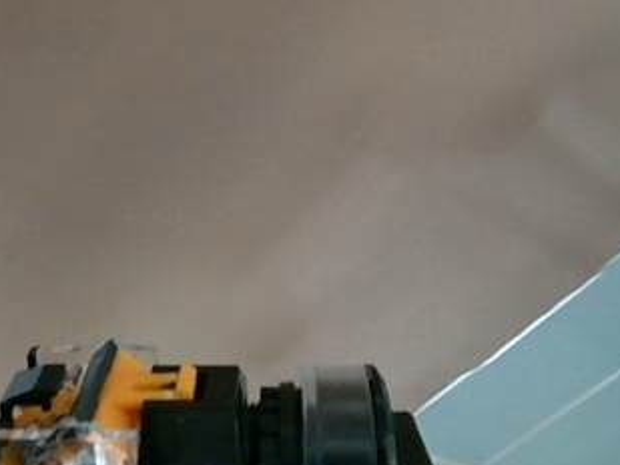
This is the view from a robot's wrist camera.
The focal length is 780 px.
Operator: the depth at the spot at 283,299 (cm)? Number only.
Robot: 73.1
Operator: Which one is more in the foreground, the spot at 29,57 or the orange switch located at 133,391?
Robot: orange switch located at 133,391
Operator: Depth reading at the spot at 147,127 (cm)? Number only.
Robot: 55.6
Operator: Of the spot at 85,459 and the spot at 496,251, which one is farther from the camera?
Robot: spot at 496,251
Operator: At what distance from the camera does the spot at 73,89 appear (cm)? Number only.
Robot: 51.7
